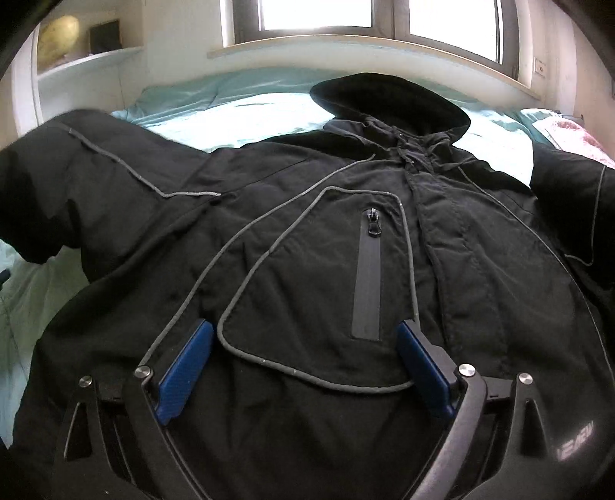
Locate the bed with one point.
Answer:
(238, 107)

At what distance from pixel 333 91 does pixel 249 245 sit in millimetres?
317

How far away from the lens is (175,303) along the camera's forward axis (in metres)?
0.134

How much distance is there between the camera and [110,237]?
130 mm

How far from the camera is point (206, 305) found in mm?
134

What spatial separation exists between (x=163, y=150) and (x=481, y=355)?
15.01 inches

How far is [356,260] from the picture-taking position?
155 mm

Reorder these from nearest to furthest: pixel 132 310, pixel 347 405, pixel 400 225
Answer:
pixel 347 405 < pixel 132 310 < pixel 400 225

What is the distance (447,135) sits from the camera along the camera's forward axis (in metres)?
0.273

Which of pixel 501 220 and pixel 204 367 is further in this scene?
pixel 501 220

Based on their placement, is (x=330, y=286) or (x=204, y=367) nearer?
(x=204, y=367)

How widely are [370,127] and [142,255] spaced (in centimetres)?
29.5

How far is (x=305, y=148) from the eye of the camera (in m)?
0.255

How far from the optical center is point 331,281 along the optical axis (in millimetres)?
144

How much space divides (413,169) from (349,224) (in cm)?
12.3

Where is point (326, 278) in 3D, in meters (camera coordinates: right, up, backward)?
(0.012, -0.013, -0.145)

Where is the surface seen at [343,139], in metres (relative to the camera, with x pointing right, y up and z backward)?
(0.041, 0.136, -0.249)

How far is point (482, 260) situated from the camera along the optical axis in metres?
0.151
